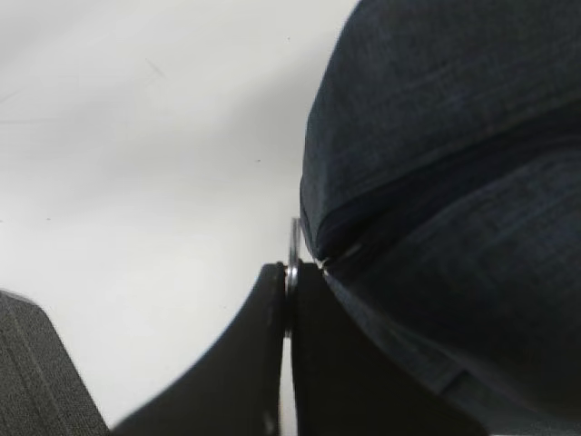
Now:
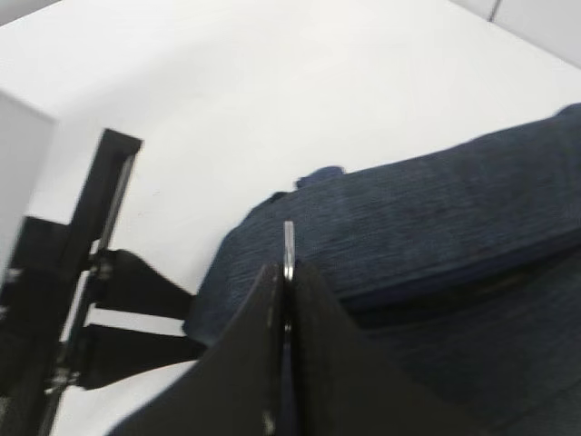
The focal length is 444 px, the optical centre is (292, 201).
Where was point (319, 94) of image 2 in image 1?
out of view
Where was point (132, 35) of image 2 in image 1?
out of view
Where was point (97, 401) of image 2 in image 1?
[133, 305]
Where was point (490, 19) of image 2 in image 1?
out of view
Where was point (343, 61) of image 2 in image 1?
out of view
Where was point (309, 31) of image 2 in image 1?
out of view
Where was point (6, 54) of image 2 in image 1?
out of view
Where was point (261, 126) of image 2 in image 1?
[313, 18]
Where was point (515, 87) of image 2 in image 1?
out of view
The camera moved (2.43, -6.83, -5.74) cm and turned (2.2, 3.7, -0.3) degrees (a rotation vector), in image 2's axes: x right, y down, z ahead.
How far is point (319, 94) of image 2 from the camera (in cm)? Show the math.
Same point in image 1: out of view, so can't triangulate
Depth ≈ 47.9 cm
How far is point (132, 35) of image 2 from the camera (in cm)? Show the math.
Same point in image 1: out of view, so can't triangulate
Depth ≈ 56.2 cm
